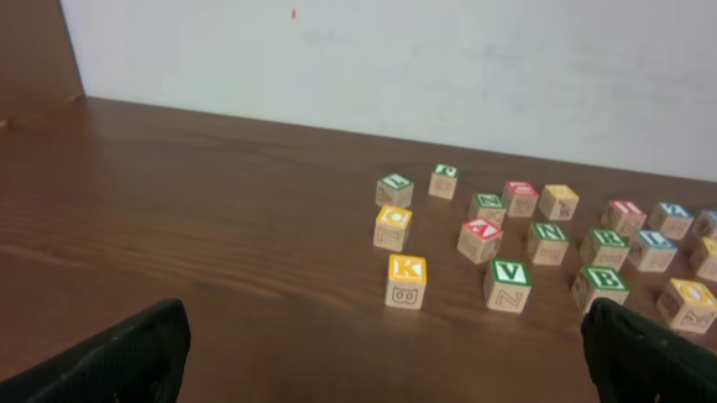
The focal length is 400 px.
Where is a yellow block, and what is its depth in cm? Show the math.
Position in the image: (406, 266)
Edge pixels: (390, 266), (425, 270)
Apparent span = √((425 − 390)² + (270 − 266)²) = 35 px
Physical span ≈ 2.9 cm
Depth = focal length × physical span ÷ apparent span = 400 × 2.9 ÷ 35 = 33.1 cm
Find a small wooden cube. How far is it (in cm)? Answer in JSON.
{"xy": [689, 304], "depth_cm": 32.2}
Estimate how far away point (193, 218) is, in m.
0.400
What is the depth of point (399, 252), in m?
0.386
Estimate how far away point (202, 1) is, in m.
0.565
